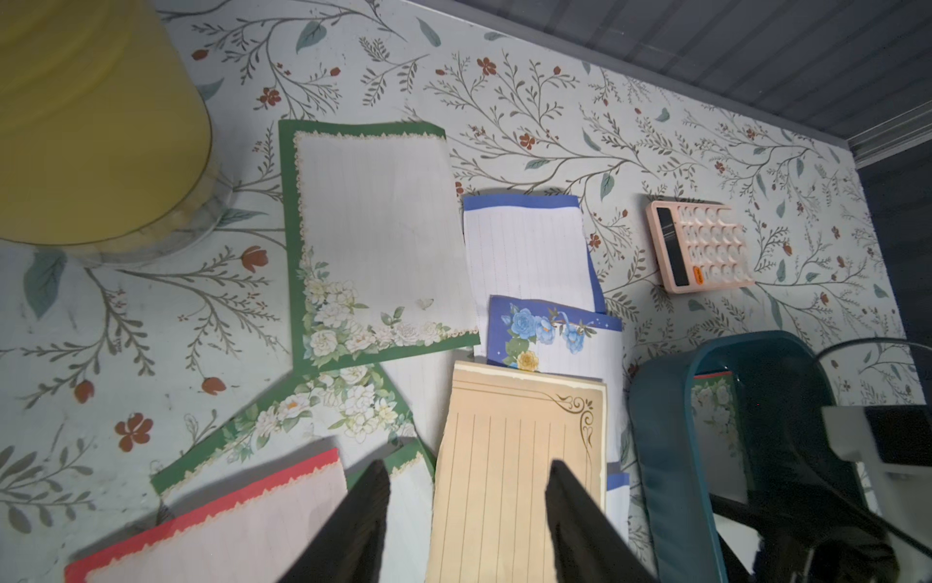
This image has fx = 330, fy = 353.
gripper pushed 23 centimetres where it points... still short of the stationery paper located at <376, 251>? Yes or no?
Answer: No
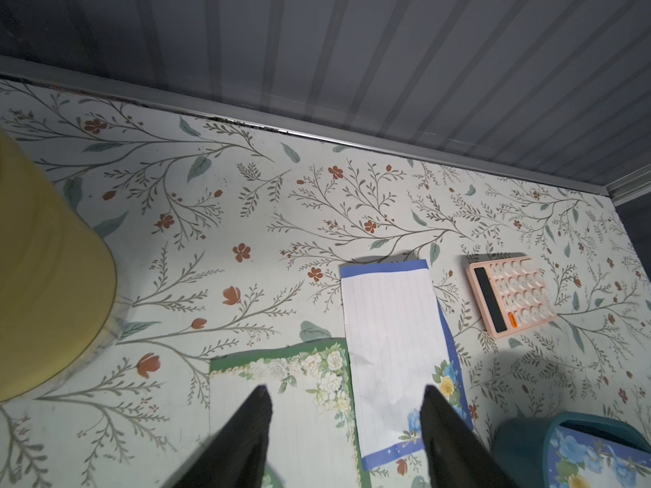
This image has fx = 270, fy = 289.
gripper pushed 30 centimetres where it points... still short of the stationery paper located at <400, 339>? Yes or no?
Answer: No
